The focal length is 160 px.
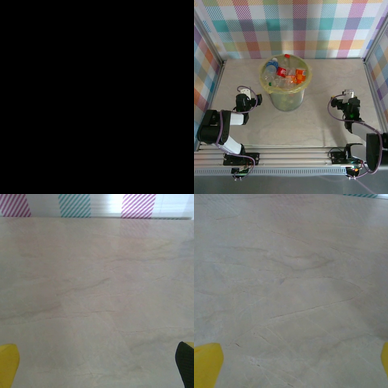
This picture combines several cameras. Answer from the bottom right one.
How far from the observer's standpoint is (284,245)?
0.243 m

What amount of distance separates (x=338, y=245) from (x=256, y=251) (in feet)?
0.422

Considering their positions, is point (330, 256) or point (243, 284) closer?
point (243, 284)

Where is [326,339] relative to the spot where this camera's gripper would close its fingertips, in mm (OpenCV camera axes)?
(29, 13, 63)

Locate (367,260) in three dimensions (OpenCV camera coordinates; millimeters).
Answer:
(114, -45, 230)

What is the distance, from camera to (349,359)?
144 mm

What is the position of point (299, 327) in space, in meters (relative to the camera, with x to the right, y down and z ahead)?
(0.009, 0.037, 0.163)

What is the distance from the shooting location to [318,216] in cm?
30.2

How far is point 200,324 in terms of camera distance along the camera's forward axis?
16.2cm

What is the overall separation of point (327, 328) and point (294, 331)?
3.4 cm

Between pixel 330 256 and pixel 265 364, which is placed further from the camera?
pixel 330 256

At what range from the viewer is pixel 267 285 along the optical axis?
7.68 inches

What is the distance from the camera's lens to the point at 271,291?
18.9 cm

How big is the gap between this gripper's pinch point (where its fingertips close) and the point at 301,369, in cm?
5.7

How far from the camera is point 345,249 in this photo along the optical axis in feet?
0.803

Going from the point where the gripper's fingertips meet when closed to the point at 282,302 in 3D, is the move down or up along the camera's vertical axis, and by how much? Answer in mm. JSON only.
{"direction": "up", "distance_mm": 23}

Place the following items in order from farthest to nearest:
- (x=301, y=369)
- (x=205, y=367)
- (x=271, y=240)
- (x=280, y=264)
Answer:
(x=271, y=240) → (x=280, y=264) → (x=301, y=369) → (x=205, y=367)

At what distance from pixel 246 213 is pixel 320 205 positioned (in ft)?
0.493

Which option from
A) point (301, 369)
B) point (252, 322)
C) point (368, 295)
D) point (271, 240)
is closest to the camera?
point (301, 369)

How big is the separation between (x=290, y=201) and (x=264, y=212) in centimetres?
7.5

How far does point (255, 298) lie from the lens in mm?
183

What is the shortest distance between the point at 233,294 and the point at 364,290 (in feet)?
0.522

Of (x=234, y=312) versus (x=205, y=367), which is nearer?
(x=205, y=367)

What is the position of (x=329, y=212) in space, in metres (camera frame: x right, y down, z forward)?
(0.078, -0.159, 0.314)

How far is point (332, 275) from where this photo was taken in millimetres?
209

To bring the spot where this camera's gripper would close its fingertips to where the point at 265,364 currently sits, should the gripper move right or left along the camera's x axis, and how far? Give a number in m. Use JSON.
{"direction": "left", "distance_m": 0.029}
